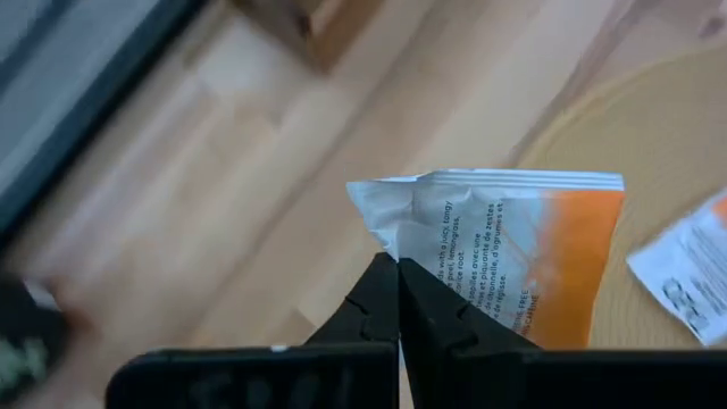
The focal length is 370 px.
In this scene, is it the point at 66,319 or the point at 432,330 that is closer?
the point at 432,330

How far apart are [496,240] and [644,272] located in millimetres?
169

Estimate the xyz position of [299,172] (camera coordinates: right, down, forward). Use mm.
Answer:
(-45, -24, 244)

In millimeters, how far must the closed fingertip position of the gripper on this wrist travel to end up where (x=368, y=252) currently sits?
128

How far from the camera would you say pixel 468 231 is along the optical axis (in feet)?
0.349

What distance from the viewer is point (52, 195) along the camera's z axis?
0.841ft

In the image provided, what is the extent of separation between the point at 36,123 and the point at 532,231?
0.318m

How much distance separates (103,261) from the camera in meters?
0.250

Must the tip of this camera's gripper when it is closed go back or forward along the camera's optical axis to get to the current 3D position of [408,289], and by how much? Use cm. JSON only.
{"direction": "back", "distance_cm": 2.6}

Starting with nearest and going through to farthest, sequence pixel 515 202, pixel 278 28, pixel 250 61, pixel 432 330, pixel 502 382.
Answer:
pixel 502 382 → pixel 432 330 → pixel 515 202 → pixel 278 28 → pixel 250 61

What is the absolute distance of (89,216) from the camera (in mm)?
253

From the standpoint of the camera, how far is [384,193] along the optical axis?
10.3 cm

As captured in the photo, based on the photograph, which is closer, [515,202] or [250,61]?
[515,202]

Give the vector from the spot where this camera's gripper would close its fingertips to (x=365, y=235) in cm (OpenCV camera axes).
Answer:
(-1.1, -0.1, 12.8)

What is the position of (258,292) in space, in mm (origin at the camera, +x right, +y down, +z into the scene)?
(-71, 55, 240)

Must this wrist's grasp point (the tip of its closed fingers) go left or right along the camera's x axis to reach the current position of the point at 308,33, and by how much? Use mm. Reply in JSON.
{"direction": "left", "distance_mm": 43}

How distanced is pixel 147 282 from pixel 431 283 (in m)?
0.232

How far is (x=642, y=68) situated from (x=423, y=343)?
0.828ft

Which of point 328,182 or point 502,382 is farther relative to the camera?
point 328,182

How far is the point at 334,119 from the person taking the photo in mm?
245

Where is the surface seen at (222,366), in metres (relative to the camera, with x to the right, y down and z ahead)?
(-0.014, 0.015, 0.036)

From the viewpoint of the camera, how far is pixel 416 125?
0.240m

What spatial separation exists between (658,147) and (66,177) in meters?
0.393

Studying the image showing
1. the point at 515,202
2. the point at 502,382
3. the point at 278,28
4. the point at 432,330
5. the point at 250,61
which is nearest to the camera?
the point at 502,382

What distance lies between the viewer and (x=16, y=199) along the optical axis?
0.249 m

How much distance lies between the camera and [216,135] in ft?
0.822

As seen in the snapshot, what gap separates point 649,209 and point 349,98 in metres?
0.199
